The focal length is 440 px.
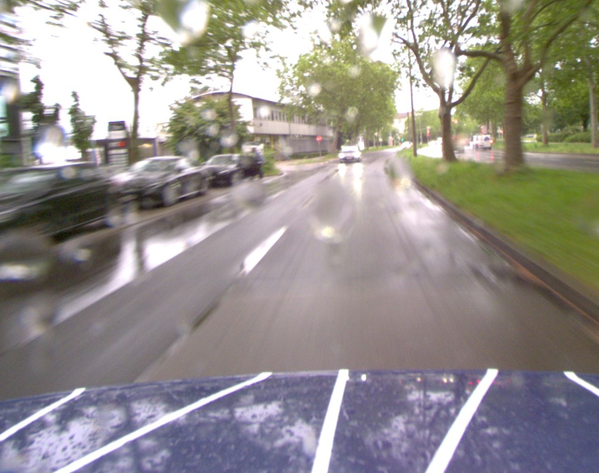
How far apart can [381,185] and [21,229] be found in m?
16.7

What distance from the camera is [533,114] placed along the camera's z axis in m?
58.0

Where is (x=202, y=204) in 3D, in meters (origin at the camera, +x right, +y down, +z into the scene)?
(-2.97, -1.10, 14.51)

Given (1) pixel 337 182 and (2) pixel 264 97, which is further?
(2) pixel 264 97

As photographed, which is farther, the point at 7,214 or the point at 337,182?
the point at 337,182

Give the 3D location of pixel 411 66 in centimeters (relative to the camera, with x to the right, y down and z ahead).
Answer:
(760, -1127, 2728)

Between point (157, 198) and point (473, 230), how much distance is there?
8.40m

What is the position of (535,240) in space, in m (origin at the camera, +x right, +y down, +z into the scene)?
(4.06, 0.08, 7.28)

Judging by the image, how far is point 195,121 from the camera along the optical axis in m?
46.0

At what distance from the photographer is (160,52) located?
2046 centimetres

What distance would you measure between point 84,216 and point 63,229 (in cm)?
64

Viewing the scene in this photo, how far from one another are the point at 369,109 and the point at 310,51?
541 inches

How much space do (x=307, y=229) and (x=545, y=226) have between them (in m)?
4.64

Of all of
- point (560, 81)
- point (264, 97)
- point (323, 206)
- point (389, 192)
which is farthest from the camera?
point (264, 97)

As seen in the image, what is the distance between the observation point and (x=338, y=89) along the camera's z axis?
165 ft

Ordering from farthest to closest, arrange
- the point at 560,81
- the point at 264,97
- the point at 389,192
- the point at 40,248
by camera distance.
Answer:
the point at 264,97
the point at 560,81
the point at 389,192
the point at 40,248

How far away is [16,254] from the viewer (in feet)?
24.6

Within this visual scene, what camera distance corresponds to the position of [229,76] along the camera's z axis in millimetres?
24729

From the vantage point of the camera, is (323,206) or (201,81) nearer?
(323,206)

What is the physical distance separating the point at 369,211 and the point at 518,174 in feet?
15.6

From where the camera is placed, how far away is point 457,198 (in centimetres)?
1319

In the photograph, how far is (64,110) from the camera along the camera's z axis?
2214 centimetres

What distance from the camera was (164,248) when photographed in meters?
8.36
